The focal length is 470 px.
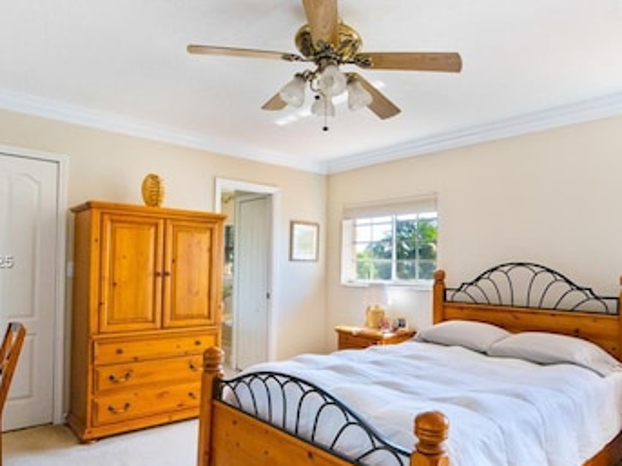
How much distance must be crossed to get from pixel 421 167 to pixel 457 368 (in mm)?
2325

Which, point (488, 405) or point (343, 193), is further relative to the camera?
point (343, 193)

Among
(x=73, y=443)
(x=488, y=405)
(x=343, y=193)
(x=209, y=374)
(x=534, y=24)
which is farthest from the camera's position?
(x=343, y=193)

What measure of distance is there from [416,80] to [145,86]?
6.05 feet

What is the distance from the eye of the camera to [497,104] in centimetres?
338

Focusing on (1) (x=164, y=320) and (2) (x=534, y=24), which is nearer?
(2) (x=534, y=24)

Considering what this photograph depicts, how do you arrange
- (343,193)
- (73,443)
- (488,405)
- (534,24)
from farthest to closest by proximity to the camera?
1. (343,193)
2. (73,443)
3. (534,24)
4. (488,405)

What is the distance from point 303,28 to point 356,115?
167cm

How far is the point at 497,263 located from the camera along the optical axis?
3747 millimetres

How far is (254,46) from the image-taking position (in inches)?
106

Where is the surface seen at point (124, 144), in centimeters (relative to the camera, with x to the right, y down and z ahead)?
(-156, -74, 427)

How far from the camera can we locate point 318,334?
17.7 feet

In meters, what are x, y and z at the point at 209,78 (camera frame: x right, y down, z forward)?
(-0.63, -0.99, 3.21)

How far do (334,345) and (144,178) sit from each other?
2737mm

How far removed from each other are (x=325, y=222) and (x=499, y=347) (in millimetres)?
2896

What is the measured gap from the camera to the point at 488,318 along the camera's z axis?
141 inches

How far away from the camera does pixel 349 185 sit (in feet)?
17.4

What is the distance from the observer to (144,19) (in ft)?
8.24

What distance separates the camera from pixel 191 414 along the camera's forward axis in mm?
3871

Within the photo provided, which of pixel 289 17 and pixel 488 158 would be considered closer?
pixel 289 17

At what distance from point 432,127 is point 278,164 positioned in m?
1.83

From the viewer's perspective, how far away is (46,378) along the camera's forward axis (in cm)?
386

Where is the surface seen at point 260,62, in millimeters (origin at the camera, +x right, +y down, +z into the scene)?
(-277, -1003, 2902)
